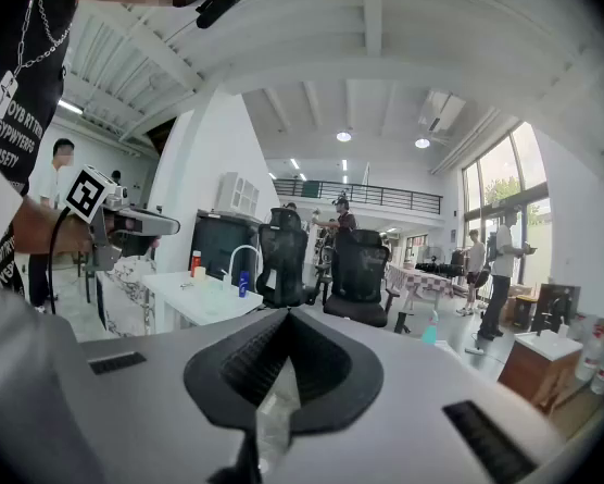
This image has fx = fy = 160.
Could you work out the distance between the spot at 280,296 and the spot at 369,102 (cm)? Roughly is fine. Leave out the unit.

673

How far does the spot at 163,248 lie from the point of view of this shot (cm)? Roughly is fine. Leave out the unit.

114

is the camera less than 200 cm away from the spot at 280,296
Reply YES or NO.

YES

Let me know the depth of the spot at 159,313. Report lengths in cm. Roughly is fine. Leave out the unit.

117

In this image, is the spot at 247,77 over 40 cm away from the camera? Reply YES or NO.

YES

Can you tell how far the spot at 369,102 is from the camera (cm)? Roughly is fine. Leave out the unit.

447

